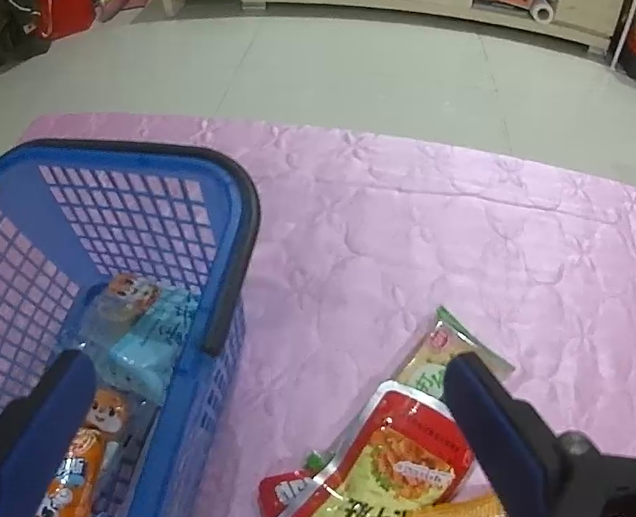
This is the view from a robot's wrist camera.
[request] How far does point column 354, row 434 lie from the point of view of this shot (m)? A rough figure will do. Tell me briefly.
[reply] In camera coordinates, point column 354, row 434 has a depth of 0.23m.
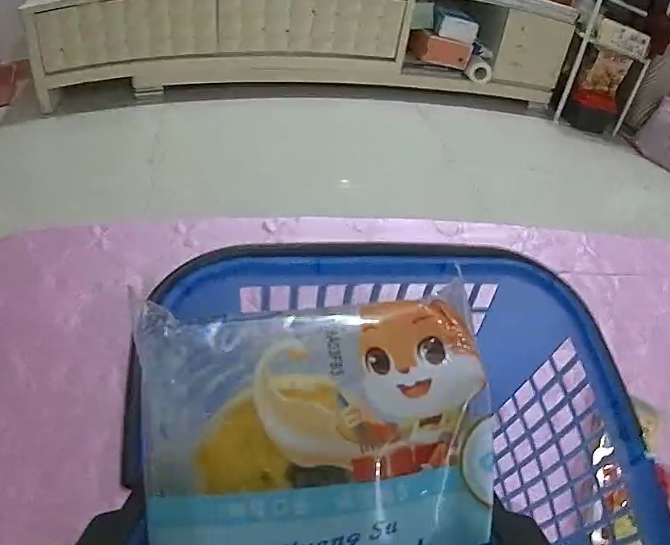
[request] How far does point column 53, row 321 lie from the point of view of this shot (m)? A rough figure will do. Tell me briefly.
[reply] In camera coordinates, point column 53, row 321 has a depth of 0.31m.
